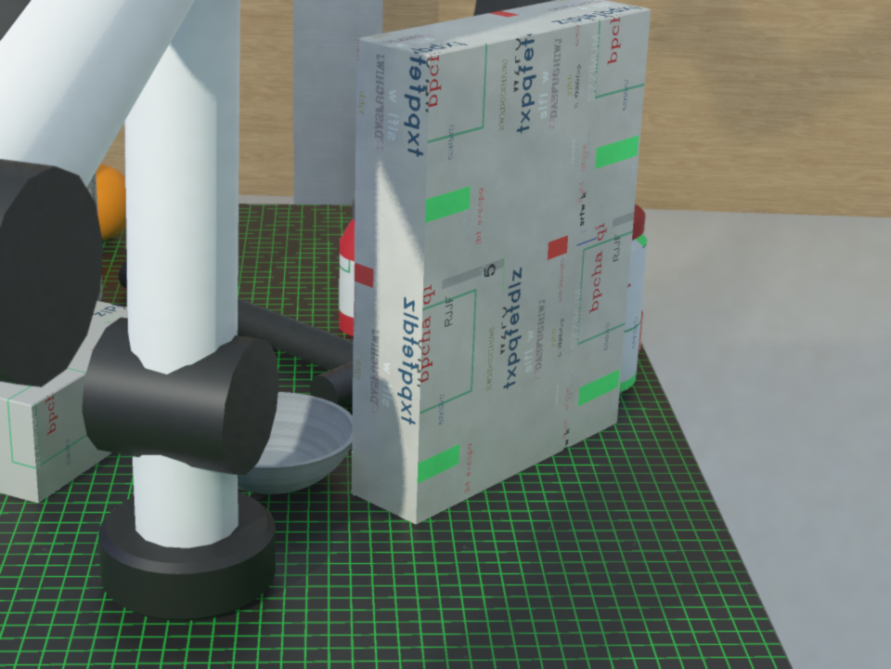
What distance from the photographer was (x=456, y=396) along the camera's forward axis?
938 mm

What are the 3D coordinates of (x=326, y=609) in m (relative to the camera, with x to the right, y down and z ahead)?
(-0.064, 0.147, 0.856)

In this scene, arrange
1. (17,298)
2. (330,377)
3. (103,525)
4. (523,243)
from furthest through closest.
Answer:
(330,377) > (523,243) > (103,525) > (17,298)

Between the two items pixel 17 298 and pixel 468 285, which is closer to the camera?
pixel 17 298

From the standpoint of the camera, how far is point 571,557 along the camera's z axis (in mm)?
916

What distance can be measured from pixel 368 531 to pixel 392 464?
42 mm

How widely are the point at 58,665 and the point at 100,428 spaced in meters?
0.12

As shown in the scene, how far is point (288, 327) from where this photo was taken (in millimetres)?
1158

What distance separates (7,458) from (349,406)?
0.24m

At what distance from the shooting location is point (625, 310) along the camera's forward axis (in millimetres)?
1049

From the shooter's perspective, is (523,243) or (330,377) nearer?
(523,243)

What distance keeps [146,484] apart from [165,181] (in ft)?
0.54

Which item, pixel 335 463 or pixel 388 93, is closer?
pixel 388 93

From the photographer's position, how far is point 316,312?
124.9 cm

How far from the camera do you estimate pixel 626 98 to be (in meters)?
0.98

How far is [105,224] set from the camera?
1357mm

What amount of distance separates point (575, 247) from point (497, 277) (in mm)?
75

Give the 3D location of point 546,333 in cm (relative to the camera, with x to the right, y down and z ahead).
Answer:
(6.2, -0.1, 98.8)

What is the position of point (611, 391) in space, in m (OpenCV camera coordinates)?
(0.110, 0.038, 1.064)

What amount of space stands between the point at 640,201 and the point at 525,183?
111.26 inches

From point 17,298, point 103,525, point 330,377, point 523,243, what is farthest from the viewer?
point 330,377

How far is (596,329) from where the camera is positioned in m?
1.03

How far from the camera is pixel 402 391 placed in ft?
3.02
